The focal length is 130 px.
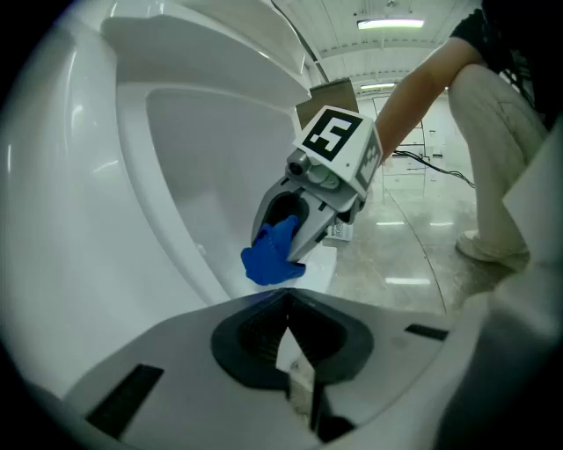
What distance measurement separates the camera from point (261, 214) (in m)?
0.188

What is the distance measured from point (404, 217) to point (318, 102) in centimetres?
85.0

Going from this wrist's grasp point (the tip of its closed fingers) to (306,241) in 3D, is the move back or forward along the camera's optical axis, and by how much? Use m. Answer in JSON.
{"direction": "forward", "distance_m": 0.034}

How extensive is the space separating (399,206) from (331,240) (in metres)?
0.444

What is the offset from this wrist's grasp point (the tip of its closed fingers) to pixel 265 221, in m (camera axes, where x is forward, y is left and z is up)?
(0.072, 0.032, 0.057)

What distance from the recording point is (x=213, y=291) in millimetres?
97

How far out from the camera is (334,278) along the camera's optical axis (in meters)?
0.306

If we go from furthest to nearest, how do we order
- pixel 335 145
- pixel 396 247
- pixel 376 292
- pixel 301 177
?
pixel 396 247
pixel 376 292
pixel 301 177
pixel 335 145

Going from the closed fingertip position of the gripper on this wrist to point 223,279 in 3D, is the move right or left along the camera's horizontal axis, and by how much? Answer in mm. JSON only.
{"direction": "left", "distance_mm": 139}

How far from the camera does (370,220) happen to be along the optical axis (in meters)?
0.496

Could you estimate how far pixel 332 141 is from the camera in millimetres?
113

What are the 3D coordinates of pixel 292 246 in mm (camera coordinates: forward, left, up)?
(149, -11, -25)

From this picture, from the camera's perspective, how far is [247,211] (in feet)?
1.052

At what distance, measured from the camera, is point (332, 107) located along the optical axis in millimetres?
113

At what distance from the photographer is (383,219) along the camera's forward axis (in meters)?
0.476

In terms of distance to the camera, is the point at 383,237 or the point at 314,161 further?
the point at 383,237

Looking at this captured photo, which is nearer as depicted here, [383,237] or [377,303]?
[377,303]

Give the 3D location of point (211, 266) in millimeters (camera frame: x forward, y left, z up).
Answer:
(254, 150, -90)

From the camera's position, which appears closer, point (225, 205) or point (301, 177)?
point (301, 177)

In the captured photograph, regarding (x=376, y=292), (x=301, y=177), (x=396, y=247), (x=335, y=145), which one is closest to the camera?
(x=335, y=145)

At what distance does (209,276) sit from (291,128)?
270 millimetres

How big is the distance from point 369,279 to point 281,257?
0.259 m

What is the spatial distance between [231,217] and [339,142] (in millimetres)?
264

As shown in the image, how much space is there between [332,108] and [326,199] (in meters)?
0.103

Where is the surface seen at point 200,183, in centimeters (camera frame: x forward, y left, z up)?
(23.3, 16.4, 8.2)

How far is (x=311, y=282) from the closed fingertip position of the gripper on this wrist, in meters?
0.167

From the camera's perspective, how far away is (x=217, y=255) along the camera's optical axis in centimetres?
27.0
